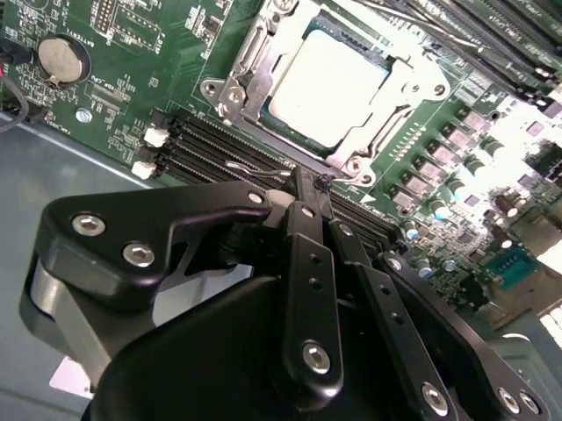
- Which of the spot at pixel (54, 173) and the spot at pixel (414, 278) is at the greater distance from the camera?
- the spot at pixel (54, 173)
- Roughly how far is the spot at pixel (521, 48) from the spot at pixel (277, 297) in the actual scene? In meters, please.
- ~0.155 meters
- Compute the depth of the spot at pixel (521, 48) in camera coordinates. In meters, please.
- ~0.149 meters
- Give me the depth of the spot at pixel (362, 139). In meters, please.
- ~0.171 meters
